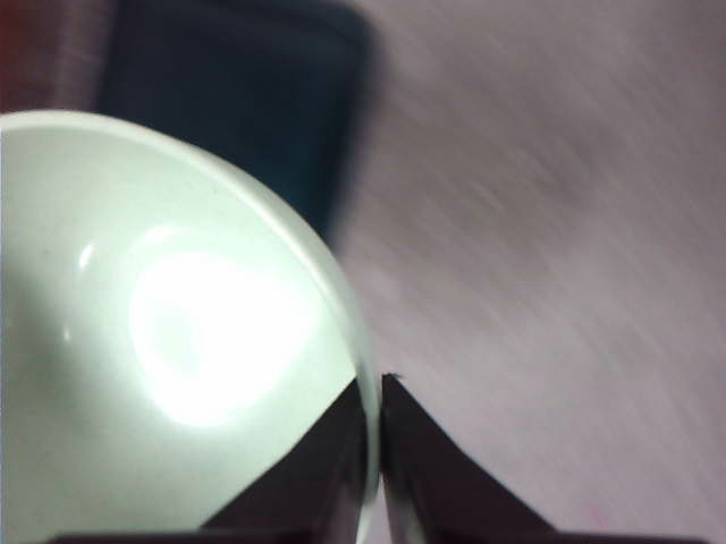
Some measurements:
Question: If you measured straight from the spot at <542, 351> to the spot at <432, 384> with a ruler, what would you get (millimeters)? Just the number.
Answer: 60

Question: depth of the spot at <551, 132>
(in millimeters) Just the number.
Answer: 259

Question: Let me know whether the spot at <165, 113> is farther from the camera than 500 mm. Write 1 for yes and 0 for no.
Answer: 0

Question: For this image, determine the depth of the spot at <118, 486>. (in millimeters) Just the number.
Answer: 157

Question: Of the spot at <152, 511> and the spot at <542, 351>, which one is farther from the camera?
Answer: spot at <542, 351>

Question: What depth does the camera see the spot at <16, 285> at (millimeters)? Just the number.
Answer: 150

